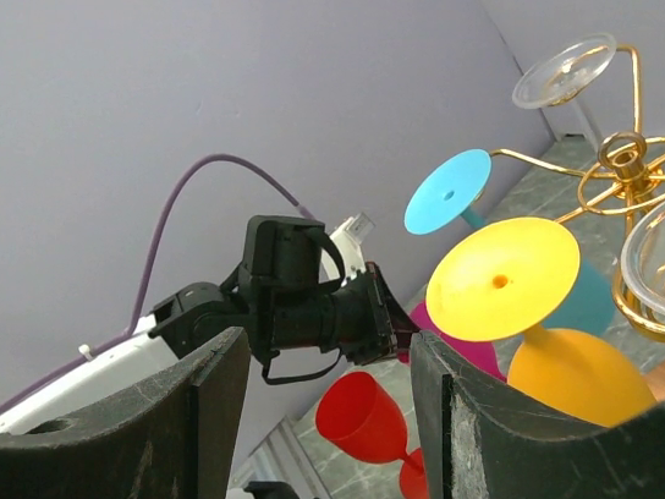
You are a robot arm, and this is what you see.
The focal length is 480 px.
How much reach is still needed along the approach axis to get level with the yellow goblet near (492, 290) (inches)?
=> 2.3 inches forward.
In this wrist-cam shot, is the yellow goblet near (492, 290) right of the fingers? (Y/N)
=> Y
